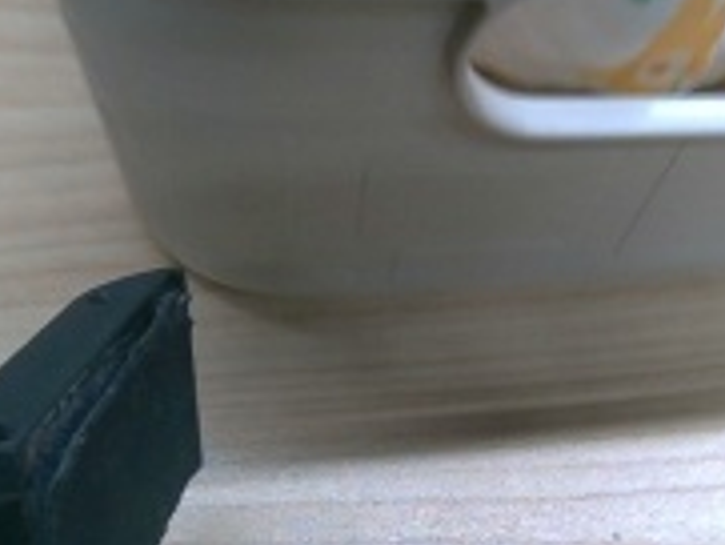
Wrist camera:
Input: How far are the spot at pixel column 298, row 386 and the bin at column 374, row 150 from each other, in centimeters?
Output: Best guess: 4.9 centimetres.
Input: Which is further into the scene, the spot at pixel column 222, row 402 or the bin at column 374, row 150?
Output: Looks like the spot at pixel column 222, row 402.
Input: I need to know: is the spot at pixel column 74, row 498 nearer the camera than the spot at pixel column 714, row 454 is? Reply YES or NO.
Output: YES
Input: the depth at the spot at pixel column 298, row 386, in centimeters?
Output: Approximately 14.8 centimetres.
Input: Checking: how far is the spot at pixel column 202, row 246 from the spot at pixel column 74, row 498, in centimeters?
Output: About 7.7 centimetres, straight-line.
